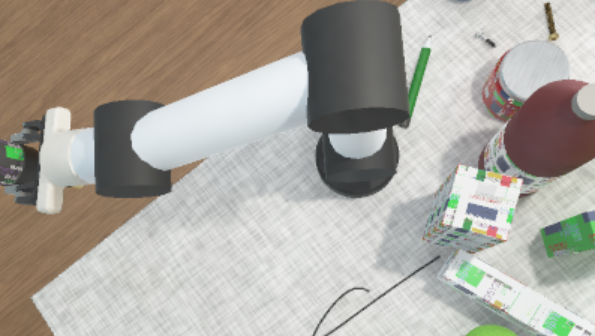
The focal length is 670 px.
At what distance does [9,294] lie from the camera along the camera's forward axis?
1.701 meters

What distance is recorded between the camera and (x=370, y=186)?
952mm

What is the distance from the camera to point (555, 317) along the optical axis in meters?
0.867

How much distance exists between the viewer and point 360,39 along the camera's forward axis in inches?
22.71

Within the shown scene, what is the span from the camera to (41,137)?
2.662ft

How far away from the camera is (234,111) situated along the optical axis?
0.632m

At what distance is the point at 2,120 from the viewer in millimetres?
1798

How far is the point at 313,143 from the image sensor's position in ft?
3.297

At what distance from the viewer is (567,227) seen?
2.810 feet
